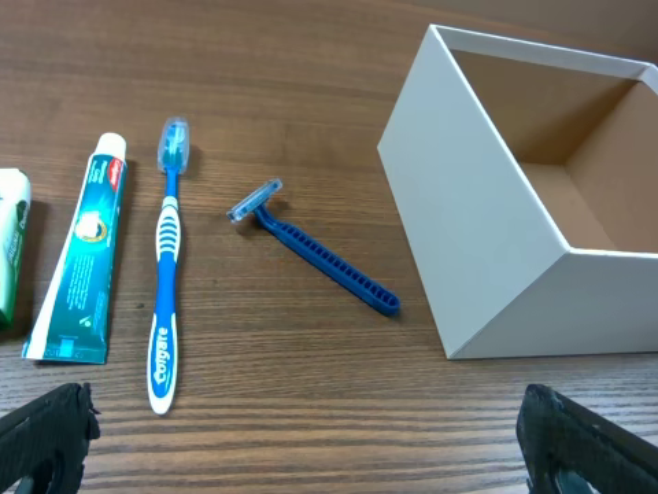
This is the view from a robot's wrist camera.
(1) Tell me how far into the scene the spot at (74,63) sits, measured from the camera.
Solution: 33.6 centimetres
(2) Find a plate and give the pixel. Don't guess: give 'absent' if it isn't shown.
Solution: absent
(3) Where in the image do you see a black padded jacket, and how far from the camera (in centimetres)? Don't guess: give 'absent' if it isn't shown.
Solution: absent
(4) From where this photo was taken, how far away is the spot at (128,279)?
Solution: 23.5 centimetres
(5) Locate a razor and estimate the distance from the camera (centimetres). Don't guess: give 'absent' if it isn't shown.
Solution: (314,250), 26.9 centimetres
